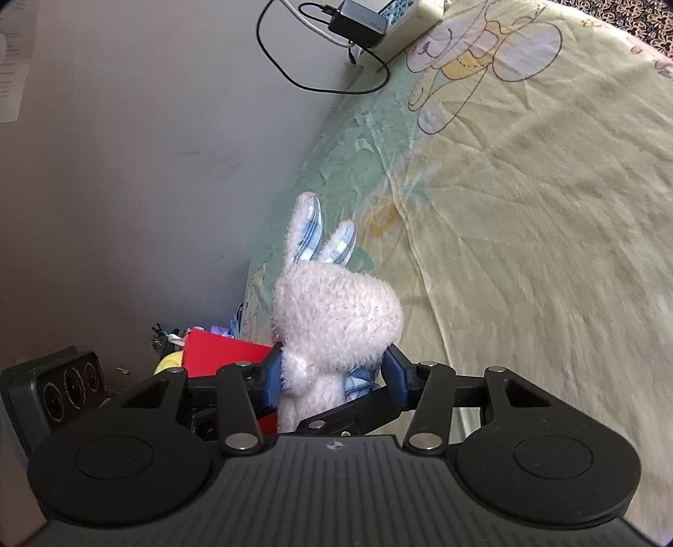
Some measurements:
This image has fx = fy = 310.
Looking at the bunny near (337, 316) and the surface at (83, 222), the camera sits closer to the bunny near (337, 316).
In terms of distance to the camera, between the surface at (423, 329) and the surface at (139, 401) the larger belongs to the surface at (423, 329).
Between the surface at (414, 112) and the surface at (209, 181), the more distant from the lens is the surface at (209, 181).
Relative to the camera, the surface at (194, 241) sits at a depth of seventy-four centimetres.
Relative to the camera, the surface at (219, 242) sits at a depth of seventy-six centimetres.
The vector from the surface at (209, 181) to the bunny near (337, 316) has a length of sixty-one centimetres.
